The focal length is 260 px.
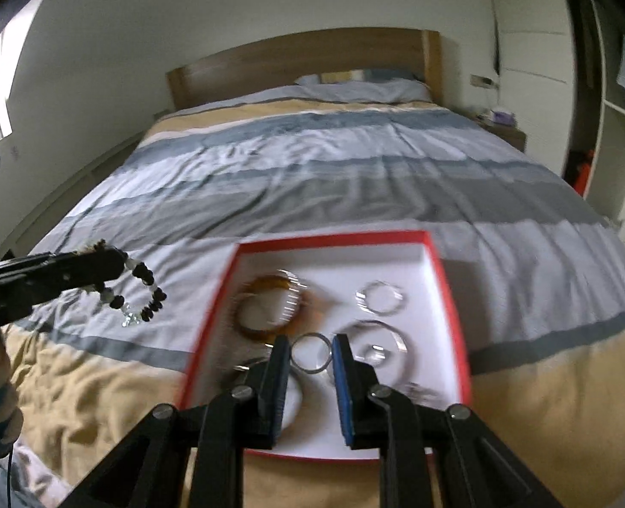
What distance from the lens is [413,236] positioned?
0.255 meters

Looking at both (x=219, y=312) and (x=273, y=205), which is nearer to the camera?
(x=219, y=312)

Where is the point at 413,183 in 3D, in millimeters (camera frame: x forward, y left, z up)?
(407, -168, 120)

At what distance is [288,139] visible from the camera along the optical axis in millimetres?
733

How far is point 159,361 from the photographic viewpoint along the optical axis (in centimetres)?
21.2

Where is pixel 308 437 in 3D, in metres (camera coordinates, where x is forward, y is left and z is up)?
(0.157, 0.003, -0.133)

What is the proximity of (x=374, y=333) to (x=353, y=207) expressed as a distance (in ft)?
0.675

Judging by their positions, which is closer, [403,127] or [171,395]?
[171,395]

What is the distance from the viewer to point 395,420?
0.061 metres

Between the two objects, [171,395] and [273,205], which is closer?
[171,395]

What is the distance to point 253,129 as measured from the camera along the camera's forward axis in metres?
0.934

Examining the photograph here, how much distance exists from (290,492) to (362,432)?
0.416 feet

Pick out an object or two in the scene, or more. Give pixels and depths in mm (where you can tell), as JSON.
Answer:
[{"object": "red tray", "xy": [438, 267], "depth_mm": 212}, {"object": "silver ring", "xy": [310, 352]}, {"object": "bed", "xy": [315, 177], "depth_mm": 471}]

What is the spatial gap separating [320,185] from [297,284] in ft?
0.781

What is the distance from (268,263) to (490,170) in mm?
479

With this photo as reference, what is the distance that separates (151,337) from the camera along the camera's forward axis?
23.8 cm

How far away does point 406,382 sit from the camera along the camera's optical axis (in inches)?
6.95

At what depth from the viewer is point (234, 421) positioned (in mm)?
63
